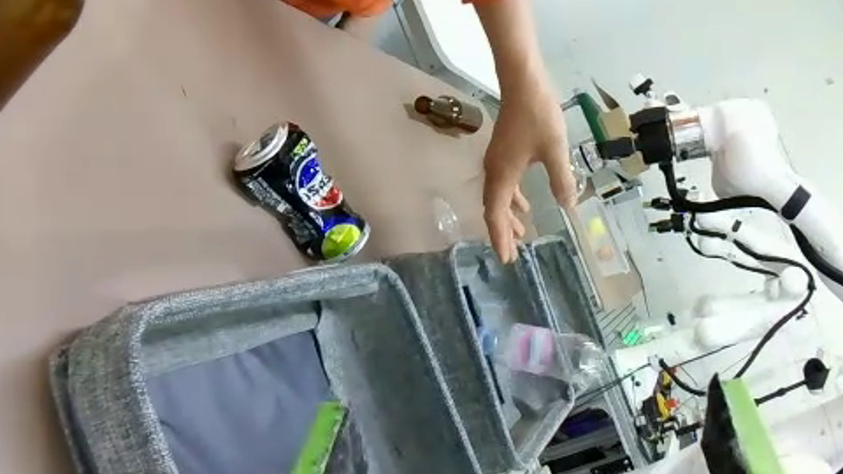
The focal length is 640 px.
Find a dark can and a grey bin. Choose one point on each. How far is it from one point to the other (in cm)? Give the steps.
Dark can: at (302, 193), depth ≈ 52.4 cm
Grey bin: at (92, 367), depth ≈ 27.5 cm
Difference in the image plane ≈ 11.4 cm
Depth difference = 52.4 - 27.5 = 24.9 cm
Distance = √(difference in the image plane² + depth difference²) = √(11.4² + 24.9²) = 27.4 cm
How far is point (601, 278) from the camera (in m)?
2.43
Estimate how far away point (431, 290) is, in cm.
56.5
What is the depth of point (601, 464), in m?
2.27
